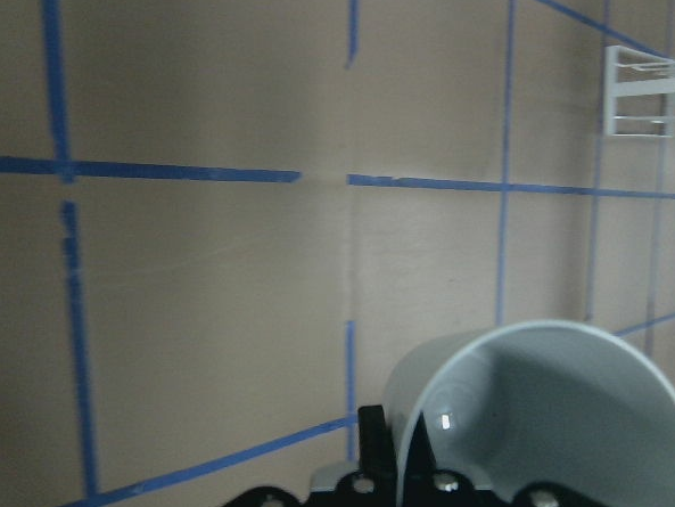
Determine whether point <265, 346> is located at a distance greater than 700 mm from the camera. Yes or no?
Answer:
No
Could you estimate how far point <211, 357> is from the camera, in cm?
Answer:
39.5
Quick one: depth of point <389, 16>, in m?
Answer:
0.409
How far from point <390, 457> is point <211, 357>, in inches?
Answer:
11.3
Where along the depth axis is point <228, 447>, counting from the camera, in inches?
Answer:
15.9
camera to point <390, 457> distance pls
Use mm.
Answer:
129
